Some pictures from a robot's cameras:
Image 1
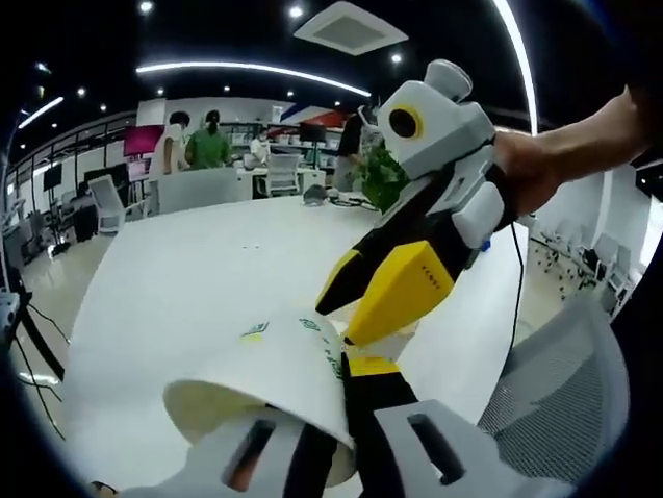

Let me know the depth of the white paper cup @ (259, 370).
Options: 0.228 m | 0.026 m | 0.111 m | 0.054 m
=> 0.054 m
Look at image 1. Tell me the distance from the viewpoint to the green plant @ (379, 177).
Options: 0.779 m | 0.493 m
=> 0.779 m
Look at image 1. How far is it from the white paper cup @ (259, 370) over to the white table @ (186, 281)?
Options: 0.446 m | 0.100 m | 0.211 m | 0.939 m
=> 0.446 m
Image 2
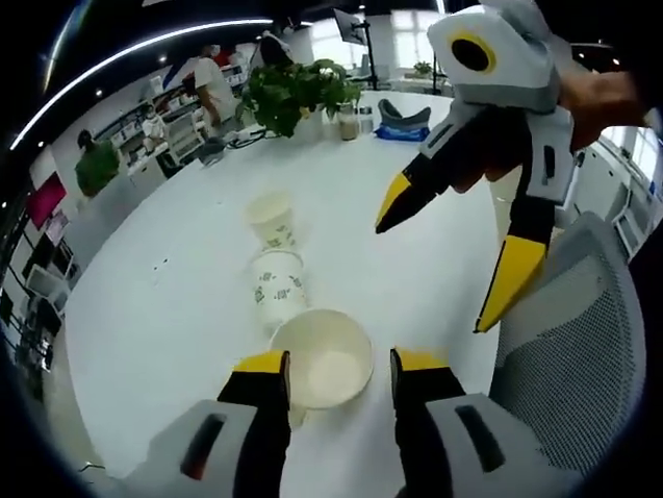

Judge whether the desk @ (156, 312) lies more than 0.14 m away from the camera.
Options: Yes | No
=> Yes
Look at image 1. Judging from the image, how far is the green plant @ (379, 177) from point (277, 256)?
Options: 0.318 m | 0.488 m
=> 0.488 m
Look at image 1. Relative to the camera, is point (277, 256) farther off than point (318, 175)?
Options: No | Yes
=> No
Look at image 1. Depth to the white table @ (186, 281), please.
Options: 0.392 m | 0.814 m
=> 0.392 m
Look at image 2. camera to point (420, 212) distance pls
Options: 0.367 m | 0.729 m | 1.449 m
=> 0.367 m
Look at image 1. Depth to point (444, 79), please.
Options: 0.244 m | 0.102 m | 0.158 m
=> 0.102 m
